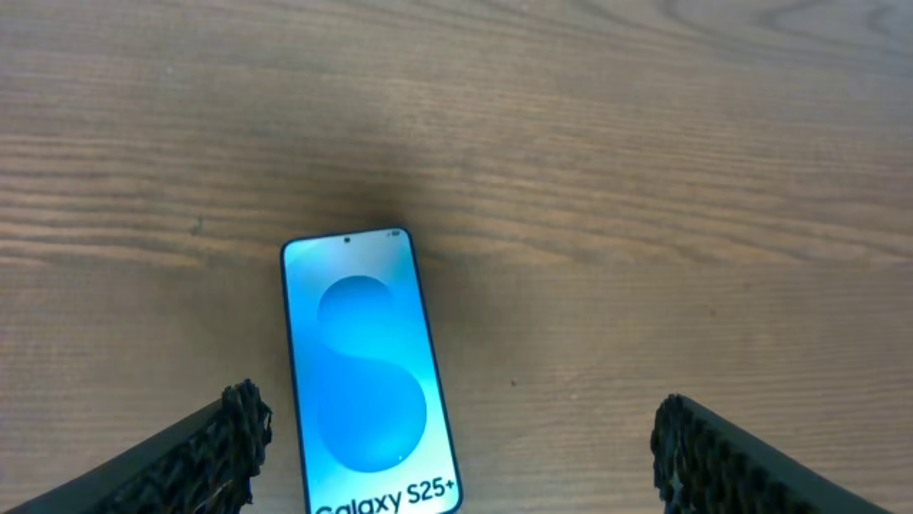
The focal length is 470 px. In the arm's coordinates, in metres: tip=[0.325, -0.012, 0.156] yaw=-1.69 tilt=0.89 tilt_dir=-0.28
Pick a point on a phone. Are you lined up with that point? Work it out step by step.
Phone: at (375, 441)
Going straight down, the gripper lands at: (399, 444)
Error right in the picture ≈ -0.012 m
Error up in the picture ≈ 0.001 m
Picture right, in the arm's axes = (cos(yaw), sin(yaw)) = (cos(-1.69), sin(-1.69)) = (-0.119, -0.993)
Picture up, in the arm's axes = (-sin(yaw), cos(yaw)) = (0.993, -0.119)
Move = error right · picture right + error up · picture up = -0.012 · (-0.119, -0.993) + 0.001 · (0.993, -0.119) = (0.002, 0.012) m
New position = tip + move = (0.325, -0.012) + (0.002, 0.012) = (0.327, 0.000) m
Distance to move = √(0.002² + 0.012²) = 0.012 m
Lined up (within 0.02 m)? 0.012 < 0.02, so yes
